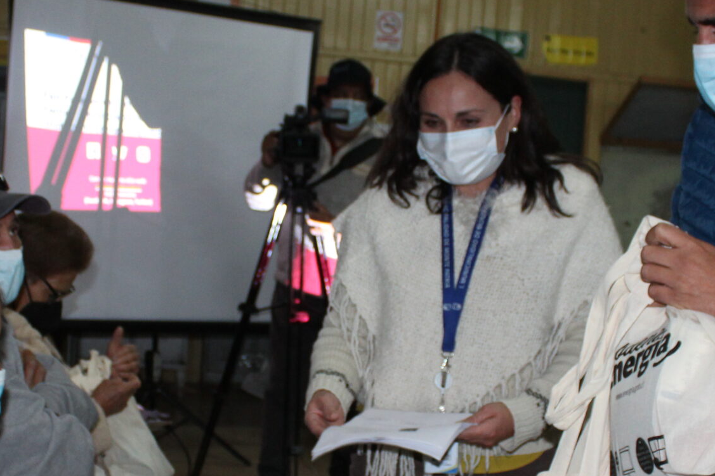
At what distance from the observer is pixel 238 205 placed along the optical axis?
15.7ft

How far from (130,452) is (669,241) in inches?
60.4

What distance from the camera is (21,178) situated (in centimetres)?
413

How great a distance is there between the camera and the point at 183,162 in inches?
183

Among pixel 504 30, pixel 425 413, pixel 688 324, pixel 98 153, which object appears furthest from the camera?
pixel 504 30

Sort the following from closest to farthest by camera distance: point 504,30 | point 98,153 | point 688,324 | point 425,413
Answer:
point 688,324, point 425,413, point 98,153, point 504,30

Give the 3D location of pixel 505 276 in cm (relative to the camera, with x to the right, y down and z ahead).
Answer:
(26, 7, 188)

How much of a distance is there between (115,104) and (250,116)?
25.8 inches

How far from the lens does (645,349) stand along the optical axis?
1.36m

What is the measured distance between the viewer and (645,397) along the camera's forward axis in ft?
4.27

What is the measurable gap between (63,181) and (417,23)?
12.0 feet

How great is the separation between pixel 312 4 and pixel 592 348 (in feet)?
19.6

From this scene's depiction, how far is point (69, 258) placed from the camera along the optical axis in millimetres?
2842

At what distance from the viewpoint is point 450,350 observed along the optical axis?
1.89 meters

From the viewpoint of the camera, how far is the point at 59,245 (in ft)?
9.27

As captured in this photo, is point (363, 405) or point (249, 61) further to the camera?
point (249, 61)

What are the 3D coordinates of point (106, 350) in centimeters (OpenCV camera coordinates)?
(-155, 70, 635)

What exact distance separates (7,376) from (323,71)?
5.38 meters

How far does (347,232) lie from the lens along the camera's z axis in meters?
2.06

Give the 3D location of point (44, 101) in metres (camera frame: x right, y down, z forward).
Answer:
(-1.26, -0.54, 4.19)

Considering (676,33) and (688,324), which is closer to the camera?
(688,324)

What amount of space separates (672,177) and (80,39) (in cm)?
384

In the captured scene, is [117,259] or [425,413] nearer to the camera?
[425,413]
